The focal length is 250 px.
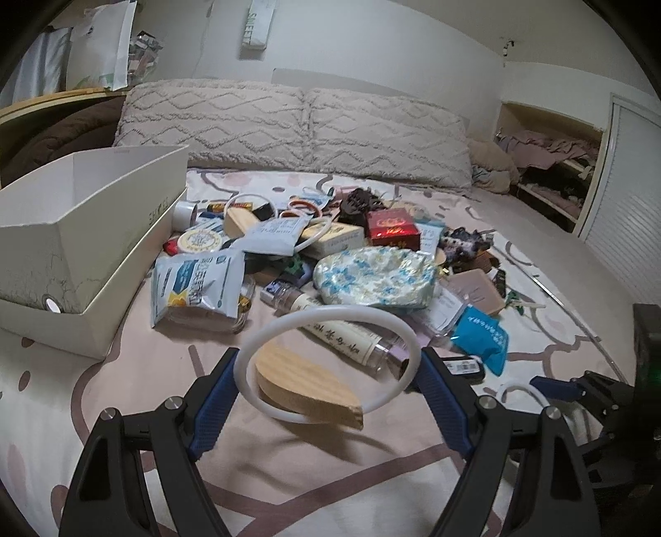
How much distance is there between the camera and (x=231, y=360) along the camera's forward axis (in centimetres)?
10.2

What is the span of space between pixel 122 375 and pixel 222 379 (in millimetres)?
119

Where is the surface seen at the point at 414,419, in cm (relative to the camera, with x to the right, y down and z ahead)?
(5.9, 9.2, 14.8)

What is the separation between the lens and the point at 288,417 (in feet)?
0.378

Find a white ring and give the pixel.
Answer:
(331, 312)

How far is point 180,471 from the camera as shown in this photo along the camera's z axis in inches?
1.68

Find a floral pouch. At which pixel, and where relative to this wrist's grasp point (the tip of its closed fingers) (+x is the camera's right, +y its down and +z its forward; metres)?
[372,277], offset (0.038, -0.040, 0.085)

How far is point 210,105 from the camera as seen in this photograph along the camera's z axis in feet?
1.872

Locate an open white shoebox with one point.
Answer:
[83,231]

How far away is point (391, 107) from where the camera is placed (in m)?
0.752

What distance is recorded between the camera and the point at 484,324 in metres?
0.216

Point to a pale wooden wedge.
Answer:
(298, 384)

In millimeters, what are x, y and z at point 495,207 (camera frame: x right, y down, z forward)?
(660, -303, 814)

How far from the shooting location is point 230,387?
95mm

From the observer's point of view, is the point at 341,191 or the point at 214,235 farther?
the point at 341,191

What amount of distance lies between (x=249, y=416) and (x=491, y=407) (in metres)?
0.132

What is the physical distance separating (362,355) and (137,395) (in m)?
0.165

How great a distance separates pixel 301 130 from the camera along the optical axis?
70.9 cm

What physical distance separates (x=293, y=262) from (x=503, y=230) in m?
0.671

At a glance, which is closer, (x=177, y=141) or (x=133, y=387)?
(x=133, y=387)

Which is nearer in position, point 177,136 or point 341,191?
point 341,191
